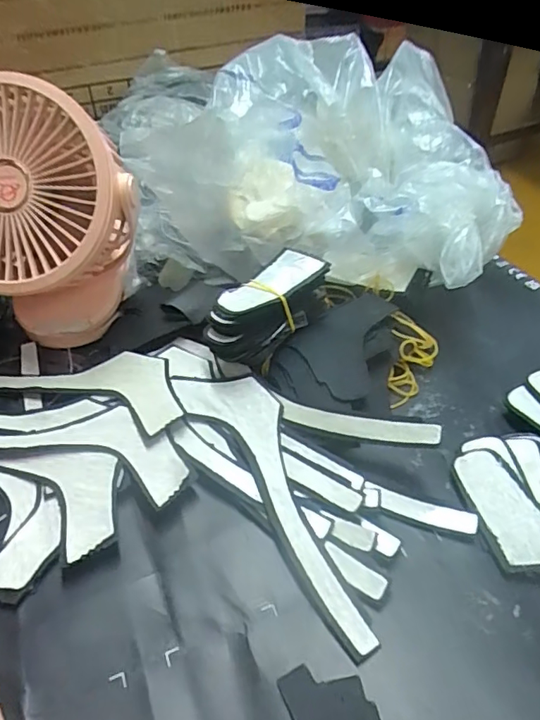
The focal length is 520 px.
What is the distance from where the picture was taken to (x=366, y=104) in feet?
1.213

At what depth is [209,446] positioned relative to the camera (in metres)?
0.304

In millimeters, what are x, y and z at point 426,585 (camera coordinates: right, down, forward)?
(75, 108, 250)

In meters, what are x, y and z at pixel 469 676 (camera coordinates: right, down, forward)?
(0.084, 0.134, 0.220)

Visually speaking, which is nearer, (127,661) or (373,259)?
(127,661)

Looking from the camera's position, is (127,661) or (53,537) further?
(53,537)

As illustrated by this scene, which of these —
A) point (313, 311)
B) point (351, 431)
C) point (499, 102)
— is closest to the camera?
point (351, 431)

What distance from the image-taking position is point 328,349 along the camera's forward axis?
33.1cm

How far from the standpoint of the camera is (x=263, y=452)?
0.296 m

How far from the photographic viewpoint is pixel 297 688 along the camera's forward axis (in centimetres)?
21.9

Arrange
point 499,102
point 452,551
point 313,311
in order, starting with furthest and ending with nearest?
point 499,102 > point 313,311 > point 452,551

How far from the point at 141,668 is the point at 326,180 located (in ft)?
0.988

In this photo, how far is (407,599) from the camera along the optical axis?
0.804 feet

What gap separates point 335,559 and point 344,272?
0.657 feet

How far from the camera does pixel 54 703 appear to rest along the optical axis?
8.65 inches

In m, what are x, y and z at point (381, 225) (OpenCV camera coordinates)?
(0.074, -0.090, 0.349)

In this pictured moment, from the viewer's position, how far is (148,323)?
1.214ft

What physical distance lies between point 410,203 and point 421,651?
25.4 cm

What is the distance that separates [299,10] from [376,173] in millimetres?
323

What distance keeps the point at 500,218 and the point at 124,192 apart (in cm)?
24.9

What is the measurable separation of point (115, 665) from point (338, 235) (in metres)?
0.277

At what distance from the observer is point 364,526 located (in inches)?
10.44

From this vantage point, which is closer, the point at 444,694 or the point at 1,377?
the point at 444,694
